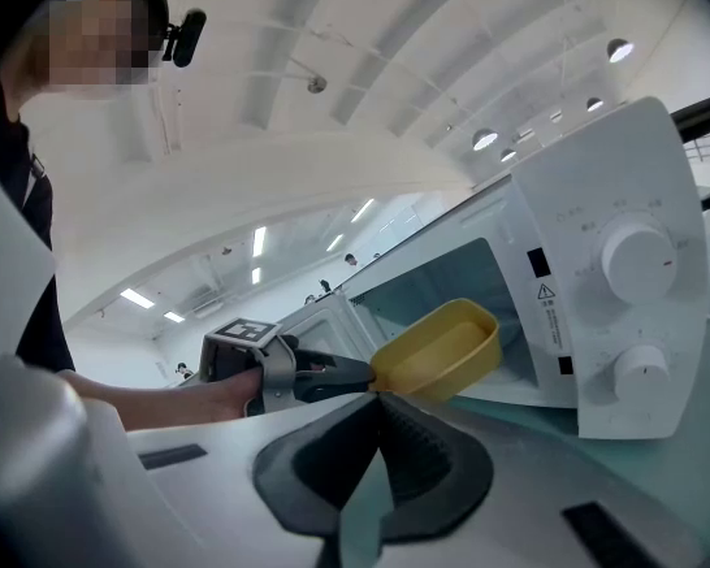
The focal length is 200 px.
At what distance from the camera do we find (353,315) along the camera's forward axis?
383 mm

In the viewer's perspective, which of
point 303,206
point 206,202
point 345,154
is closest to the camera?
point 206,202

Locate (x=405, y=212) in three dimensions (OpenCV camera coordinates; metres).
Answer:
(1.392, -2.059, 5.322)

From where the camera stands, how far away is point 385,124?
3.461 metres

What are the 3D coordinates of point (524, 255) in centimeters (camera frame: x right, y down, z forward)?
(12.7, -2.4, 11.6)

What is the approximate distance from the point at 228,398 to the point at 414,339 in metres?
0.221

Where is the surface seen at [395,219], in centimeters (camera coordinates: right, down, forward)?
(115.6, -189.7, 546.9)

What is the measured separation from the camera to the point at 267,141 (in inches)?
91.18

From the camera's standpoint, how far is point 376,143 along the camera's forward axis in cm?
340.7

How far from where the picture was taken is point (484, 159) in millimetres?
4394

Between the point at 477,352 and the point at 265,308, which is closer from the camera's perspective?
the point at 477,352

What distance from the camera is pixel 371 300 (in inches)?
15.93

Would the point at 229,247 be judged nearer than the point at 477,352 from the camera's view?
No

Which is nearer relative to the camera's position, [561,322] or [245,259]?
[561,322]

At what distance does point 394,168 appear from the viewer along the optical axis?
3487 mm

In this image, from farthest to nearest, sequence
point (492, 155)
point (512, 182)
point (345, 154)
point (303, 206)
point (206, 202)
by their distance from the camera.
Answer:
point (492, 155)
point (345, 154)
point (303, 206)
point (206, 202)
point (512, 182)

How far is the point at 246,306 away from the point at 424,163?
6.000 meters

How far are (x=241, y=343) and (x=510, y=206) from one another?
257mm

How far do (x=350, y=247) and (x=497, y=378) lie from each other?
619.9cm

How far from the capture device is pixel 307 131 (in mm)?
2690

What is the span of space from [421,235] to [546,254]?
0.110 metres

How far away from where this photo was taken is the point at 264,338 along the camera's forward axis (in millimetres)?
191

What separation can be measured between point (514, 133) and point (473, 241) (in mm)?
6342
